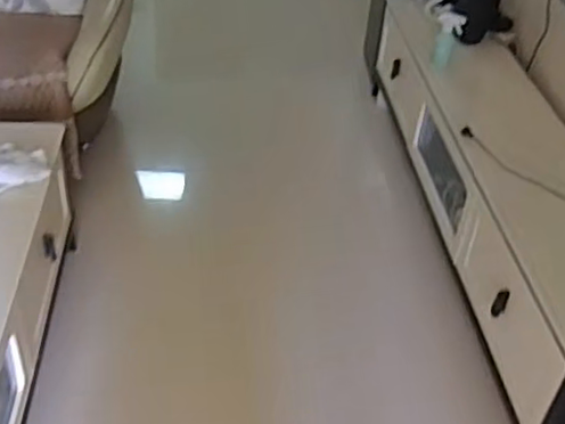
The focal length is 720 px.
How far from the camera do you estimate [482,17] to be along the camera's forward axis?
2.528 m

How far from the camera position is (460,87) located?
7.415ft

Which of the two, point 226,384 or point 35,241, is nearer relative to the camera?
point 35,241

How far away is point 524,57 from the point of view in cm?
247.9

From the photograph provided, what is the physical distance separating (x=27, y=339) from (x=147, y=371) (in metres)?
0.414

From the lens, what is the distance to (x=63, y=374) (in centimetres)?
189.4

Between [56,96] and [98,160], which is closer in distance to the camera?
[56,96]

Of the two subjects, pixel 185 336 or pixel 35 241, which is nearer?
pixel 35 241

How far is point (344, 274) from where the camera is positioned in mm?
2241

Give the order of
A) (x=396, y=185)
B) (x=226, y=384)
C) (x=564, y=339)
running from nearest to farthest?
(x=564, y=339)
(x=226, y=384)
(x=396, y=185)

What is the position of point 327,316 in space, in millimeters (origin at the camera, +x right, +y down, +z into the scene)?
(124, 293, 2031)

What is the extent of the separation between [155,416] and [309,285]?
2.167 ft

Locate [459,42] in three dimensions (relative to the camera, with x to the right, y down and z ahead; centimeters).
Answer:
(55.3, -53.0, 231.3)

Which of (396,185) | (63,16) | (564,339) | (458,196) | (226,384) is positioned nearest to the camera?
(564,339)

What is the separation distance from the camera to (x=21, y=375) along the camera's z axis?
5.173 feet

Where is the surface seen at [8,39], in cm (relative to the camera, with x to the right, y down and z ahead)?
(-91.0, -57.3, 234.6)

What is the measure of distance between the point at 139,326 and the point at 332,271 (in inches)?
24.50

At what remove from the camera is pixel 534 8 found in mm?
2345

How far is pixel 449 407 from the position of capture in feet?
5.779

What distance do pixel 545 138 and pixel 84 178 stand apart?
4.829 ft

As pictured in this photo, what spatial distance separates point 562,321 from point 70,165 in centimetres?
139.3

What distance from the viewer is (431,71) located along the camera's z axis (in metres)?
2.340

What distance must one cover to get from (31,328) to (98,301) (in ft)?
1.773
